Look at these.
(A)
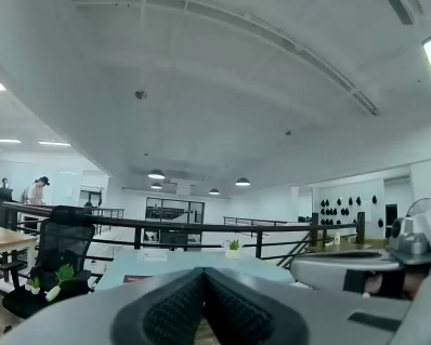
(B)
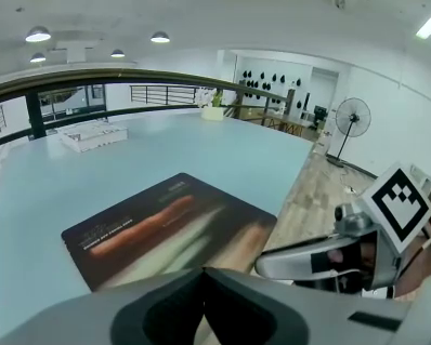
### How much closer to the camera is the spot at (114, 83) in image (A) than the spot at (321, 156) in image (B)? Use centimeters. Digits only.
81

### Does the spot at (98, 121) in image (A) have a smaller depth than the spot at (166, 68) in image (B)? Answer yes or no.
Yes.

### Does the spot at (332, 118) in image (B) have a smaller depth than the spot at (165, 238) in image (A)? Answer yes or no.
Yes.

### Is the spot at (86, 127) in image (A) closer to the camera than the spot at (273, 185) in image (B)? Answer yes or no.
No.

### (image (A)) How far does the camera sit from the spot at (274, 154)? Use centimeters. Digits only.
557

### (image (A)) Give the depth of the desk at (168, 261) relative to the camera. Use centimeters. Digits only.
106

